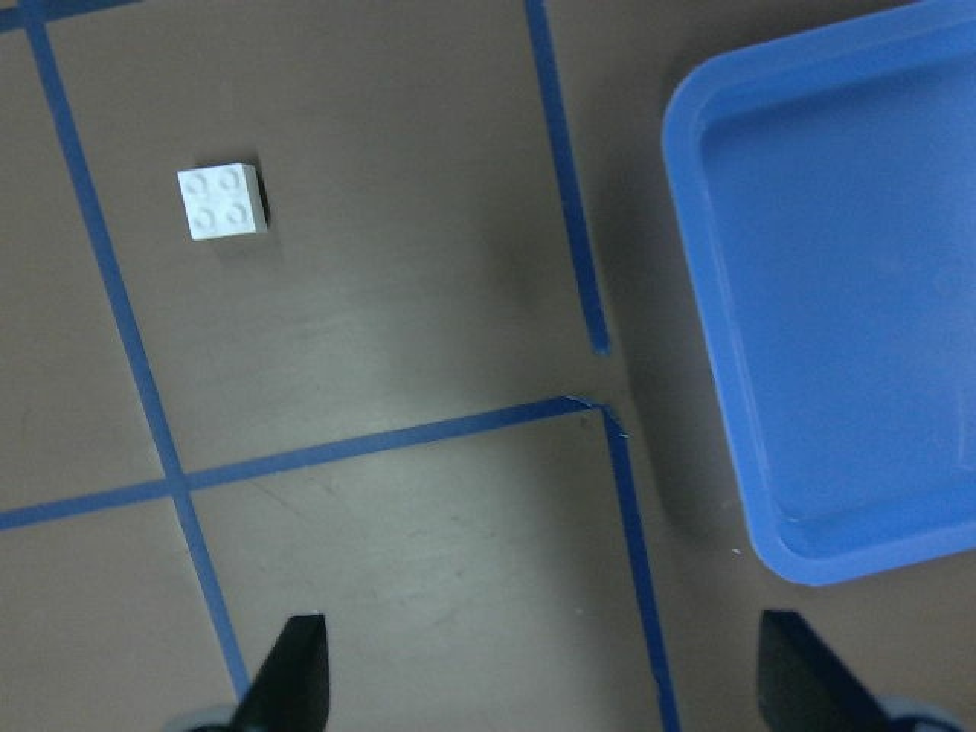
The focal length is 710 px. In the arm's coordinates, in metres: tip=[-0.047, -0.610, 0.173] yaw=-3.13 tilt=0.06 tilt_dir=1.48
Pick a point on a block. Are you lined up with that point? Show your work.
Block: pixel (221, 194)
Where the gripper would land: (518, 414)
Error right in the picture ≈ -0.140 m
Error up in the picture ≈ 0.112 m
Picture right, in the arm's axes = (cos(yaw), sin(yaw)) = (cos(-3.13), sin(-3.13)) = (-1.000, -0.012)
Picture up, in the arm's axes = (-sin(yaw), cos(yaw)) = (0.012, -1.000)
Move = error right · picture right + error up · picture up = -0.140 · (-1.000, -0.012) + 0.112 · (0.012, -1.000) = (0.141, -0.110) m
Goal = tip + move = (-0.047, -0.610) + (0.141, -0.110) = (0.094, -0.720) m
Length of the move = √(0.141² + (-0.110)²) = 0.179 m
Lined up (within 0.02 m)? 0.179 ≥ 0.02, so no
